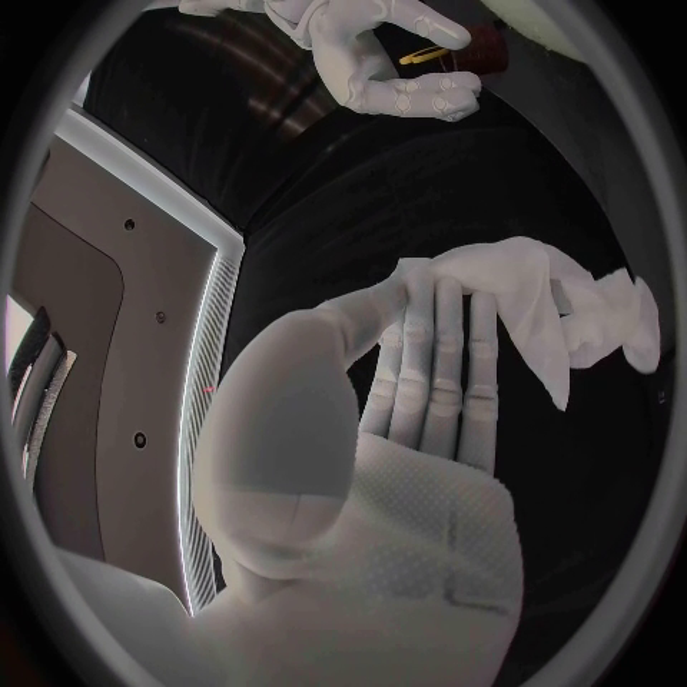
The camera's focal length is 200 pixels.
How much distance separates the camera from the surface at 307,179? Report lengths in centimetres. 102.5 cm, roughly.
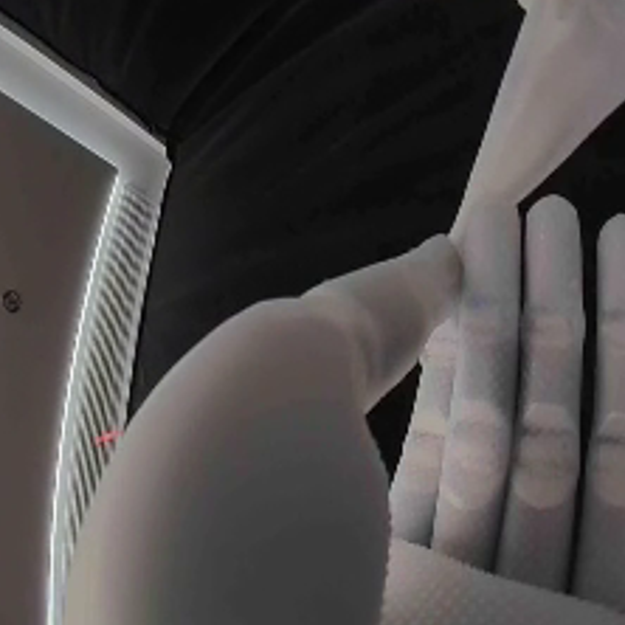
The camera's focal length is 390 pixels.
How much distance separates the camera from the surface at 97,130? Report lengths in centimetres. 132.3 cm, roughly.
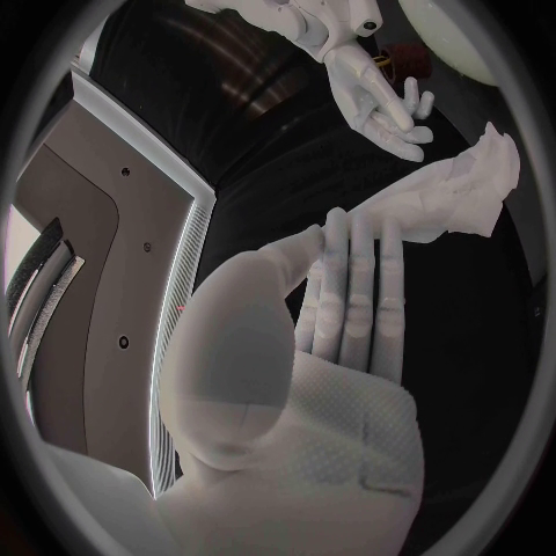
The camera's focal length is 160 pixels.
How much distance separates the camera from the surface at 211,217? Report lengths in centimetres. 141.1 cm, roughly.
